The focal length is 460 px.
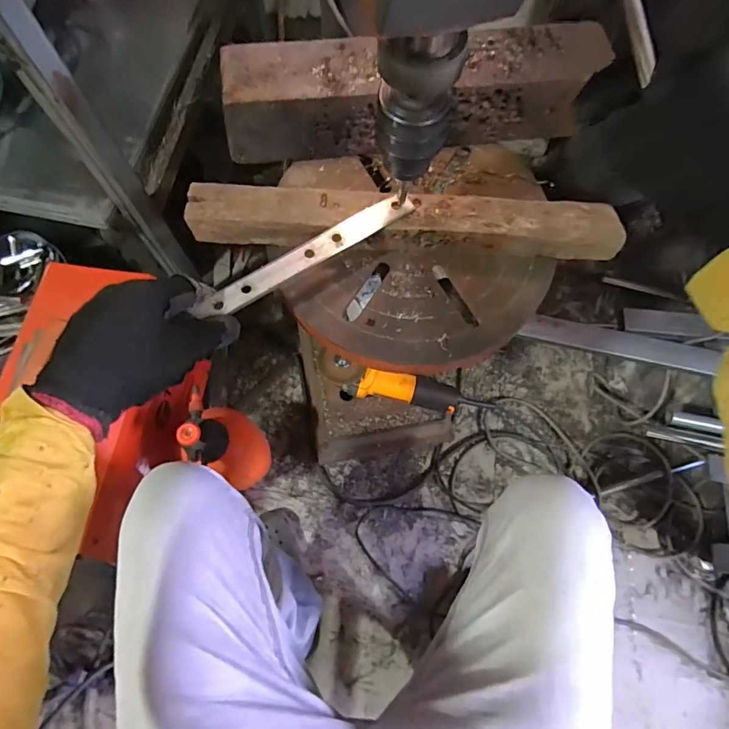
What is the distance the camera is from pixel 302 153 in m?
0.525

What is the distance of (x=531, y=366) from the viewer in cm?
110.3

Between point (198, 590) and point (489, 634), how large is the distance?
0.953ft

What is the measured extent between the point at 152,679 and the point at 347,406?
23.21 inches

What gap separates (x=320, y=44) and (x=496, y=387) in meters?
0.795

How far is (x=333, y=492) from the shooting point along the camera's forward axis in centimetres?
99.6

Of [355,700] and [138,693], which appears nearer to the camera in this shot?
[138,693]

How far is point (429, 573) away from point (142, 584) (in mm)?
643

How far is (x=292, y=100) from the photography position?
0.455 m

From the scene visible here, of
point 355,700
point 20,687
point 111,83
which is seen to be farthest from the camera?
point 111,83

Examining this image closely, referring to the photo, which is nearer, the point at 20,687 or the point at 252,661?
the point at 20,687

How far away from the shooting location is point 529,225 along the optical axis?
1.512ft

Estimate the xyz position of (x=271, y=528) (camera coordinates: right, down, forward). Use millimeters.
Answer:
(-185, 327, 924)

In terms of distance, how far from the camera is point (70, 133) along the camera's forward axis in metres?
0.591

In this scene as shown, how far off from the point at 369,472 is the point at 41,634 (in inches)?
28.86

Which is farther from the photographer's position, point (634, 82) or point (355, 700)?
point (355, 700)

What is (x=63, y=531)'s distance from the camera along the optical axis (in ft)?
1.045

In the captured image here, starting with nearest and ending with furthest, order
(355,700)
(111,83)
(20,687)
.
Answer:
(20,687) < (355,700) < (111,83)

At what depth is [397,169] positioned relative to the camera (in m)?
0.402

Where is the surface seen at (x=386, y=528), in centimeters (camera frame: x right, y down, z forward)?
(4.5, 34.3, 97.1)

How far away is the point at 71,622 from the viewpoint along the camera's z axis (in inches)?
34.18

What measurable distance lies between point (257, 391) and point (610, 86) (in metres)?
0.893

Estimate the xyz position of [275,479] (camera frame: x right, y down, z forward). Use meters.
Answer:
(-0.192, 0.248, 1.001)
